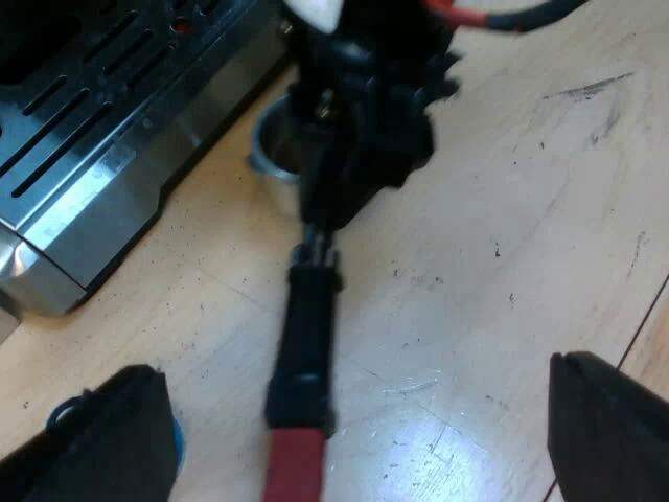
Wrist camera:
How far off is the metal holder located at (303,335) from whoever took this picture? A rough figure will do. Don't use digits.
two hundred ninety-five millimetres

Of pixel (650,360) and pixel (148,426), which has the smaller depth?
pixel (148,426)

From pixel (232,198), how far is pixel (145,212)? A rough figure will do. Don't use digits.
forty-nine millimetres

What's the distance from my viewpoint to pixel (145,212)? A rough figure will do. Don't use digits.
three hundred thirty-seven millimetres

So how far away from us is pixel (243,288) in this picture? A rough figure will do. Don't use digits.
three hundred thirty-seven millimetres

